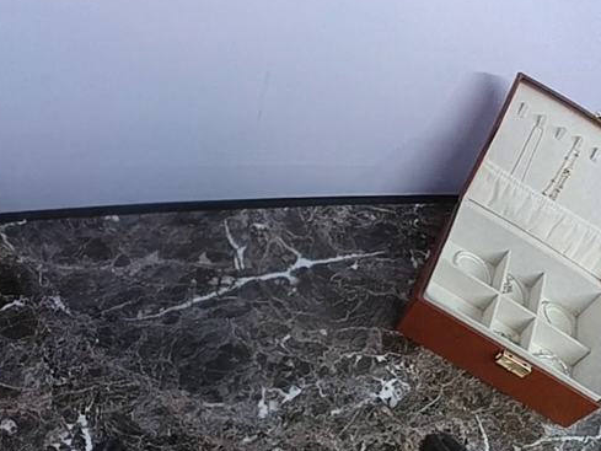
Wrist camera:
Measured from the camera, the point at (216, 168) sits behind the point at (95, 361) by one hundred fifty-three millimetres.
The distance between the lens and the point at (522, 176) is four hundred fifty-eight millimetres.
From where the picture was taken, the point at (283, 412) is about three hundred thirty millimetres away.
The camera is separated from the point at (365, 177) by five hundred forty-seven millimetres.
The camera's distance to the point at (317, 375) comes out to three hundred sixty millimetres.
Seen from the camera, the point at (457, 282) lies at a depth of four hundred forty-five millimetres.
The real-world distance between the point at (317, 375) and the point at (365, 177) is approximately two hundred seventy-nine millimetres.
